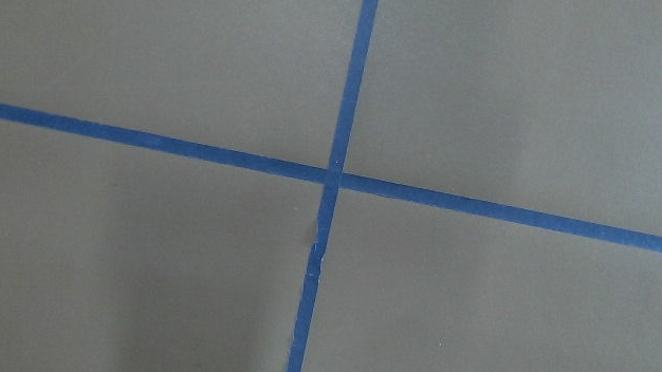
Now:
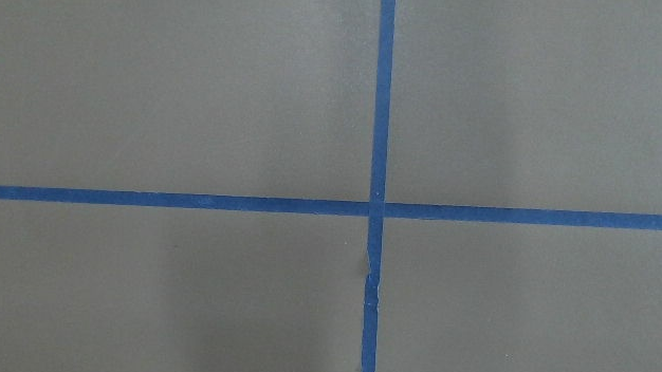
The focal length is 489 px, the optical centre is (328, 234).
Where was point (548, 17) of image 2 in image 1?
[536, 9]
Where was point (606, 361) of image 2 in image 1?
[535, 363]
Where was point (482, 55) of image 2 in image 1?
[465, 36]
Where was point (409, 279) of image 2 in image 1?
[355, 255]
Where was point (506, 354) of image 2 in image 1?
[439, 343]
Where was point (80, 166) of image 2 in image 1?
[20, 82]
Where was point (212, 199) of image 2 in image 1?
[160, 140]
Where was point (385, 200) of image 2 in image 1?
[343, 170]
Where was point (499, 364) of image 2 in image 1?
[432, 352]
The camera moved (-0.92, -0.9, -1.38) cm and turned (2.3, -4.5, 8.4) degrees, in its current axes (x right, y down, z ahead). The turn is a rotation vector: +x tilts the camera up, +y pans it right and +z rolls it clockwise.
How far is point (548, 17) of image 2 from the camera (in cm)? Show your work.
In image 1: (536, 9)
Lens distortion: small
Corrected for the turn = (536, 9) rotated by (-2.3, 4.5, -8.4) degrees = (544, -6)
Shift in y = -6 - 17 = -23 px
Pixels from centre = -6 - 234 = -240 px
Depth = (focal length * move down - pixels from centre * move ahead) / shift = (489 * (-0.9) - (-240) * (-1.38)) / (-23) = (-440.1 - 331.2) / (-23) = -771.3 / (-23) = 33.5 cm
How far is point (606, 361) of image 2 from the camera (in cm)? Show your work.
In image 1: (535, 363)
Lens distortion: small
Corrected for the turn = (535, 363) rotated by (-2.3, 4.5, -8.4) degrees = (604, 353)
Shift in y = 353 - 361 = -8 px, too small to triangulate
Depth ≈ 32.3 cm
